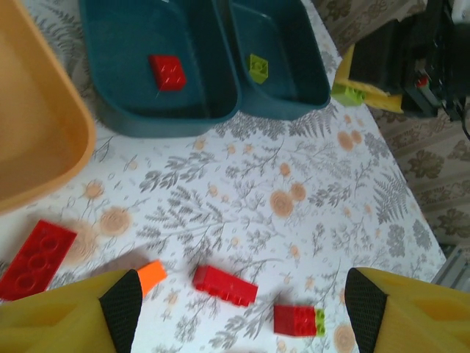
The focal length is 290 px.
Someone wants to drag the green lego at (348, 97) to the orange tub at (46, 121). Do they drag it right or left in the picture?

Left.

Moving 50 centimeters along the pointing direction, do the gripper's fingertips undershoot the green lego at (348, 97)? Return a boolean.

False

